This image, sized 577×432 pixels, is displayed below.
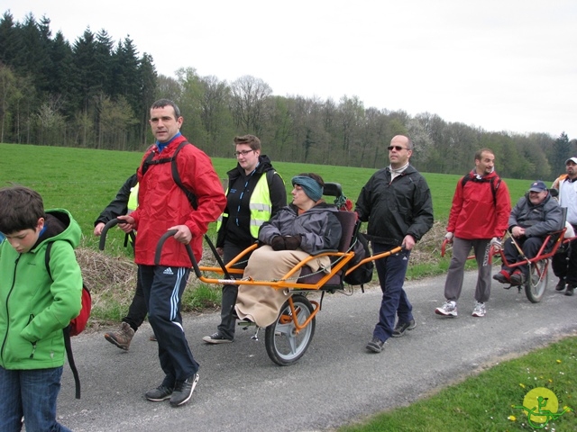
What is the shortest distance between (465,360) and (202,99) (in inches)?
2778

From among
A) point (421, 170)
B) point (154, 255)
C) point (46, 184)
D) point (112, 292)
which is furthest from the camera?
point (421, 170)

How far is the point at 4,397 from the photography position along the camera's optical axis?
2932mm

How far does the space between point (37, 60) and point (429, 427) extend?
68.5 meters

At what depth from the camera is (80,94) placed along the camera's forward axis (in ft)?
211

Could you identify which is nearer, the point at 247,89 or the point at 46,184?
the point at 46,184

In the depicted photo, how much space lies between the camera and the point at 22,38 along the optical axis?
202ft

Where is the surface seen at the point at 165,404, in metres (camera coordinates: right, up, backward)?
(-0.96, -1.47, -4.16)

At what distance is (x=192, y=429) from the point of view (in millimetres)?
3783

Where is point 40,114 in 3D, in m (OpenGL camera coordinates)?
(-26.70, 10.90, -57.62)

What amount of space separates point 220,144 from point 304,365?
63.7m

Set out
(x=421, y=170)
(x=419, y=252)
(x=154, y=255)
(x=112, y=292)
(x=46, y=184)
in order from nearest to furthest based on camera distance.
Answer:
(x=154, y=255) → (x=112, y=292) → (x=419, y=252) → (x=46, y=184) → (x=421, y=170)

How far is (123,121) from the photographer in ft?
210

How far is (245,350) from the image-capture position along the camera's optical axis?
5500 mm

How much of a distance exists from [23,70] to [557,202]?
64198mm

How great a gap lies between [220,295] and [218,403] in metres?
2.90

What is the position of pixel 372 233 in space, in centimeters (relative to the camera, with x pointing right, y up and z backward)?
(96, -20, -610)

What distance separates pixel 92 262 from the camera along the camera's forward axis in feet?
25.2

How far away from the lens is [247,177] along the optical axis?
5602 millimetres

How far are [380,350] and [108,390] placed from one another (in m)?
2.73

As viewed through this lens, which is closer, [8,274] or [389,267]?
[8,274]

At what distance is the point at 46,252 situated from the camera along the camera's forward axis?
9.62 feet

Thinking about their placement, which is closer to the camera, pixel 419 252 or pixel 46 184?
pixel 419 252
